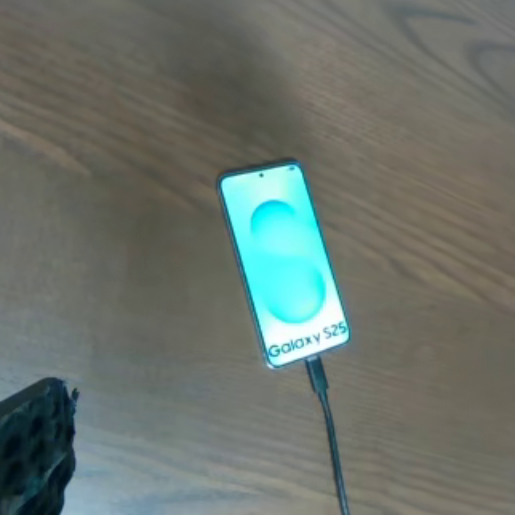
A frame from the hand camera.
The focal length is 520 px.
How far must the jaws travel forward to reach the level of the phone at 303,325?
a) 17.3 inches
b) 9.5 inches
b)
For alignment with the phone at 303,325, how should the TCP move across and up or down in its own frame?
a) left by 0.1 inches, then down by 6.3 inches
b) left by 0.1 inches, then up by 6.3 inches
a)
